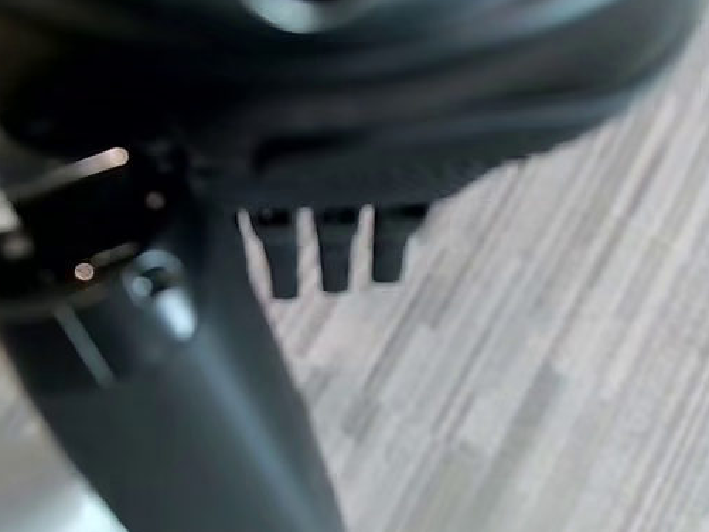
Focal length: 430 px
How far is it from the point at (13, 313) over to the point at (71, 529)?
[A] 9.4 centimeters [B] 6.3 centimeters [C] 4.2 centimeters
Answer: A
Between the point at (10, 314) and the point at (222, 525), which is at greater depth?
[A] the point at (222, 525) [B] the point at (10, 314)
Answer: A
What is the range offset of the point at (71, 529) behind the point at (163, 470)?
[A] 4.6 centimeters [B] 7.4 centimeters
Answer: A
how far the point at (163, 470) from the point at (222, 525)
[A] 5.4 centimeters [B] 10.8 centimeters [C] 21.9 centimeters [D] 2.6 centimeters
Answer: D
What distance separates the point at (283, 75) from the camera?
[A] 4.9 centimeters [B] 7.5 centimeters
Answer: A
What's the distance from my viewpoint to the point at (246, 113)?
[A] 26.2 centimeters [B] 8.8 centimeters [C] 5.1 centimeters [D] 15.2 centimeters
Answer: C
